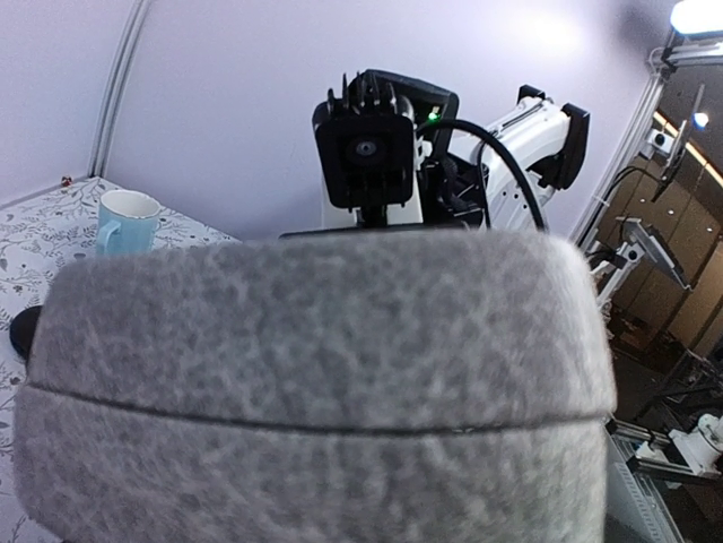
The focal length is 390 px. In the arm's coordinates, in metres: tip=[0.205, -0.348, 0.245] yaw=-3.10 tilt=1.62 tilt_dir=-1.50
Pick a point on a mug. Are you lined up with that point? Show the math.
Mug: pixel (127, 229)
Going straight down, the gripper lands: below the image
Gap right in the image ≈ -0.243 m
Gap up in the image ≈ 0.319 m
Image right, in the arm's axes = (cos(yaw), sin(yaw)) = (cos(-3.10), sin(-3.10)) = (-0.999, -0.042)
Image up, in the arm's axes = (-sin(yaw), cos(yaw)) = (0.042, -0.999)
Move = gap right * image right + gap up * image up = -0.243 * (-0.999, -0.042) + 0.319 * (0.042, -0.999) = (0.256, -0.308) m
New position = tip + move = (0.205, -0.348) + (0.256, -0.308) = (0.461, -0.656) m
Length of the move = sqrt(0.256^2 + (-0.308)^2) = 0.400 m
Lined up (within 0.02 m)? 0.400 >= 0.02, so no
